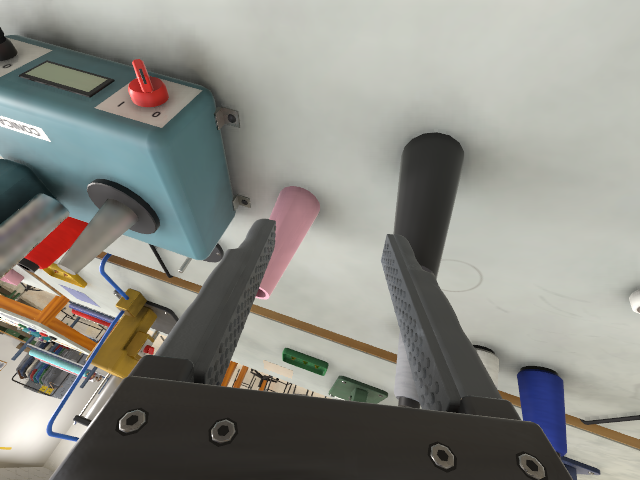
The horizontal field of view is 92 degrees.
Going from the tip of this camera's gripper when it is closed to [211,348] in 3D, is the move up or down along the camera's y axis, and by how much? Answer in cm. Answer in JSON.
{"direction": "down", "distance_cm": 2.8}

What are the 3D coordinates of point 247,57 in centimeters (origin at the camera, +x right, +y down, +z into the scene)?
(-5.8, -14.7, 25.0)

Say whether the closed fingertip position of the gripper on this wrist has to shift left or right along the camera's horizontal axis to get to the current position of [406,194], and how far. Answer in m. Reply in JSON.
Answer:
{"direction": "right", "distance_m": 0.057}

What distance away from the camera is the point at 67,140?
26.0cm

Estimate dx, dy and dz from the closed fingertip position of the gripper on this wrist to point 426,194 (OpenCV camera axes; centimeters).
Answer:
(6.9, -3.2, 4.7)

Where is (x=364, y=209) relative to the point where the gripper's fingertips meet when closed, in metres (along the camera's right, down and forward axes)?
(0.044, -0.034, 0.175)

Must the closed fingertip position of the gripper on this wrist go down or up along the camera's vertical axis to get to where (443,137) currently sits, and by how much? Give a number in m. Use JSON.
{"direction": "up", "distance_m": 0.082}

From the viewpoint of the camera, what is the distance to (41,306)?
800.8 cm

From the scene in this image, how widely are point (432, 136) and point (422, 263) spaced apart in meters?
0.117

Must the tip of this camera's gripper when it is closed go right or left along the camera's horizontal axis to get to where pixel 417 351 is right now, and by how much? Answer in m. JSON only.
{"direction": "right", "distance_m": 0.026}

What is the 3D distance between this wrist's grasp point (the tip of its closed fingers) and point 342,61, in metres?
0.147

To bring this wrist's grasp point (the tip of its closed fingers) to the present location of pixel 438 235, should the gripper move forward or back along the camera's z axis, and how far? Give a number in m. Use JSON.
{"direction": "forward", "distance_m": 0.033}

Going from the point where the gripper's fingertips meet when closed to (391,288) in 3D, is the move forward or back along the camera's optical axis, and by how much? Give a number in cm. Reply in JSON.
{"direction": "back", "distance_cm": 3.0}

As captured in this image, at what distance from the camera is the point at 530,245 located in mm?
309

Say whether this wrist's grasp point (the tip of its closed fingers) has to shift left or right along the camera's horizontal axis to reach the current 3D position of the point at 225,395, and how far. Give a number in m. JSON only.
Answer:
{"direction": "left", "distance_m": 0.023}

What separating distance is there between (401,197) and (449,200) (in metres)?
0.033

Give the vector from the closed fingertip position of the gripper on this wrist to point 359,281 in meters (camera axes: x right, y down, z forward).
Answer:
(0.054, 0.062, 0.296)

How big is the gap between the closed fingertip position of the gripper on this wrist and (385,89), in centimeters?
14.1

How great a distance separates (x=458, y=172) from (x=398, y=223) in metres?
0.070

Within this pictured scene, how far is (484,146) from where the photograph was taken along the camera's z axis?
0.246 meters
